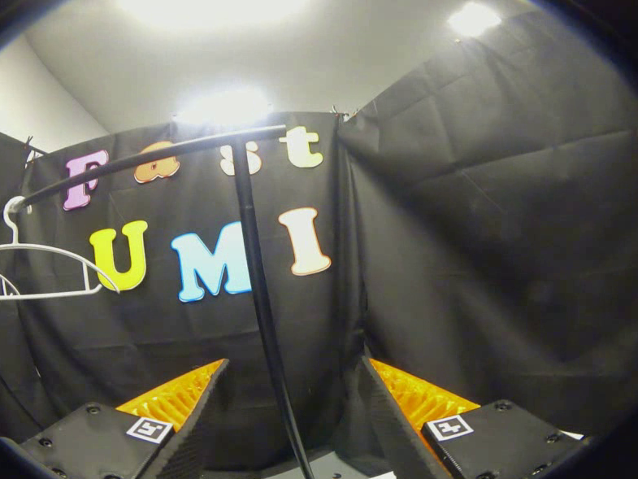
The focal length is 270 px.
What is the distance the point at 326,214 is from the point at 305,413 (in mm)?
943

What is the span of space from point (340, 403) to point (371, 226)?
0.88 meters

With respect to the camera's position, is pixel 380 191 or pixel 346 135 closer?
pixel 380 191

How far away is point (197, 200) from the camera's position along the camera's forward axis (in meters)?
0.99

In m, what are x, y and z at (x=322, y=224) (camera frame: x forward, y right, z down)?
(1.025, 0.013, -0.069)

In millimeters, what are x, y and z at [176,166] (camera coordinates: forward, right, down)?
(1018, -636, -390)

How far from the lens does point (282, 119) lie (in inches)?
47.96

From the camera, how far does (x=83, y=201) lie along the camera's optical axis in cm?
84.0

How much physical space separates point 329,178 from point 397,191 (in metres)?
0.34

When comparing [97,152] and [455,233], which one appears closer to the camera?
[455,233]

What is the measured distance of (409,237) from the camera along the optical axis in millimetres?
801

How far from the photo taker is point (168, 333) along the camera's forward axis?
0.80m

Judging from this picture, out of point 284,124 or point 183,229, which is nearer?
point 183,229

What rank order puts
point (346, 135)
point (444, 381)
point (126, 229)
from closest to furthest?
1. point (444, 381)
2. point (126, 229)
3. point (346, 135)

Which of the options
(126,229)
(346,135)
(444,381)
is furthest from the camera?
(346,135)

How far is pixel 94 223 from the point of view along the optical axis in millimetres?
837

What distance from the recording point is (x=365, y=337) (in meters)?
0.92

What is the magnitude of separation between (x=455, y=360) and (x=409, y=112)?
95.1 cm

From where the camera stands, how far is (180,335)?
80.7 centimetres

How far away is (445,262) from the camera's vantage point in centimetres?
68.4

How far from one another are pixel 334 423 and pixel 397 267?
867 millimetres

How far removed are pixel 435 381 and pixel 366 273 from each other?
0.49m

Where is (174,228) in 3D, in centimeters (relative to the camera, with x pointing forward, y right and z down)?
(93.3, -57.9, -5.5)
